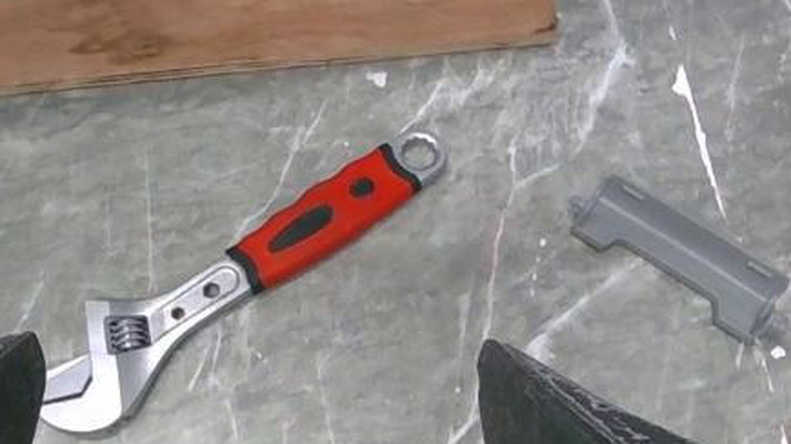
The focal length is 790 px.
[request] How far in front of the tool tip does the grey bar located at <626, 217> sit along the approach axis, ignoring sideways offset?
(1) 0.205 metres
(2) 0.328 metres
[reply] (1)
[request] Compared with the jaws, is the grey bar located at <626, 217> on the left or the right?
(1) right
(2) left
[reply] (1)
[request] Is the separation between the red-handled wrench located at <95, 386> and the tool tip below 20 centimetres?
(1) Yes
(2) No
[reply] (2)
